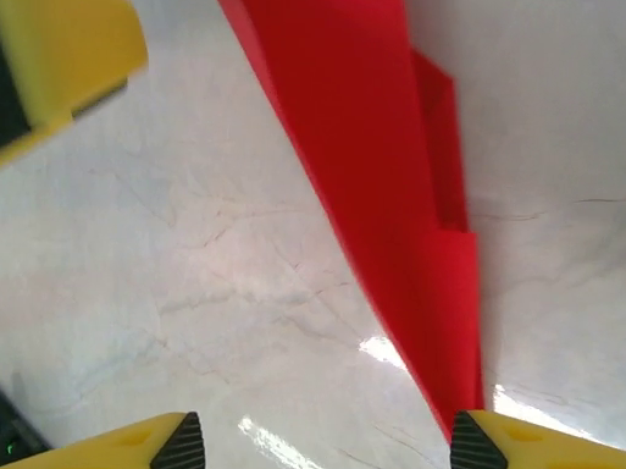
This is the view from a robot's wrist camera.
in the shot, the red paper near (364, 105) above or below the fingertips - Above.
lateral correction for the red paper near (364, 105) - Right.
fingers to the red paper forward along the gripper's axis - 100 millimeters.
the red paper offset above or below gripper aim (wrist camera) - Up: 46 millimeters.
